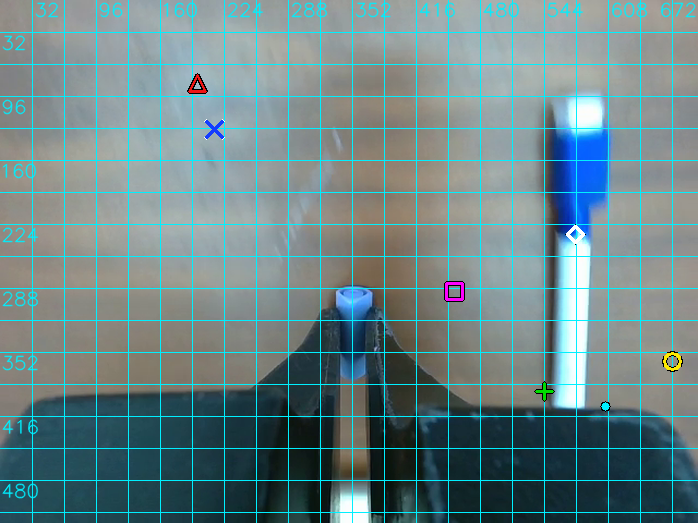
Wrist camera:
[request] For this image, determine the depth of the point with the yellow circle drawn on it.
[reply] Around 15.3cm.
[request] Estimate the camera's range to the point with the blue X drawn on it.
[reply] Around 13.5cm.
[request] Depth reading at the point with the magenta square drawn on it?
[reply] Around 14.9cm.
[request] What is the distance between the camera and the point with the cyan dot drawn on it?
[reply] Around 16.1cm.
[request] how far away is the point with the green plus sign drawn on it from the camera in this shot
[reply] Around 16.0cm.
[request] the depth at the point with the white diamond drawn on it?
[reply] Around 13.1cm.
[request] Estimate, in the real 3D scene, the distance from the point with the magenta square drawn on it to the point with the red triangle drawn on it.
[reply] Around 10.6cm.
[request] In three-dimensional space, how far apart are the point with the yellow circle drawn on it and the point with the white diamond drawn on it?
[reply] Around 6.8cm.
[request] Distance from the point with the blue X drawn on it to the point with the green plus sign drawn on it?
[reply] Around 14.9cm.
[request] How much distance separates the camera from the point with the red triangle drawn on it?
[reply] Around 13.1cm.
